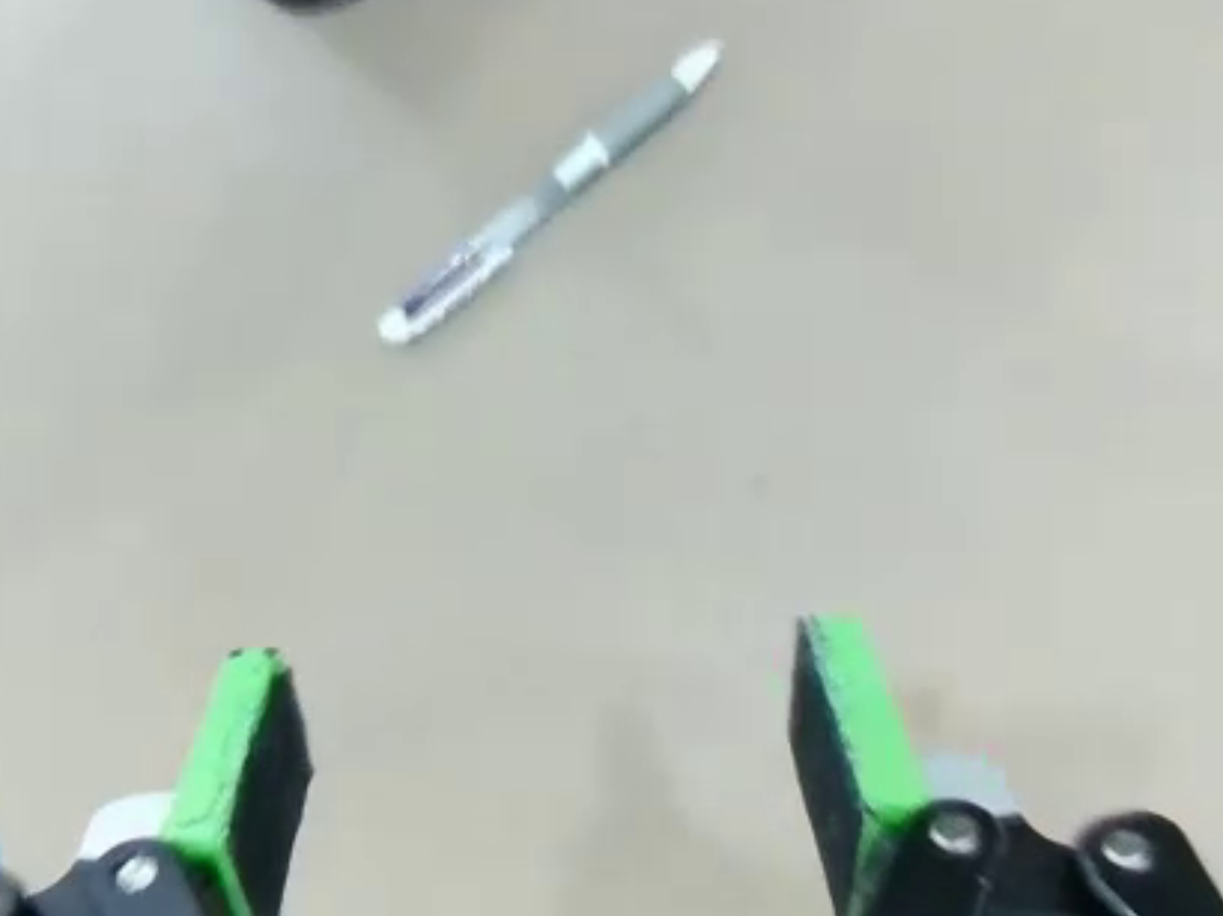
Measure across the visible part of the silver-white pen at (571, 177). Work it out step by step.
Actual size ~ 14.5 cm
Edge pixels: (386, 342), (719, 47)
Apparent size = sqrt((719 - 386)**2 + (342 - 47)**2) = 445 px
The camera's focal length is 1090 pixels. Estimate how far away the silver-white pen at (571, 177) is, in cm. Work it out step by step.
Depth = focal length * actual size / apparent size = 1090 * 14.5 / 445 = 35.5 cm
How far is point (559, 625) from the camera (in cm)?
31.0
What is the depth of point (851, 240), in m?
0.312
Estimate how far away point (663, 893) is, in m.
0.280
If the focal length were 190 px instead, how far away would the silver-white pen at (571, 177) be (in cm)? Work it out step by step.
Depth = focal length * actual size / apparent size = 190 * 14.5 / 445 = 6.2 cm
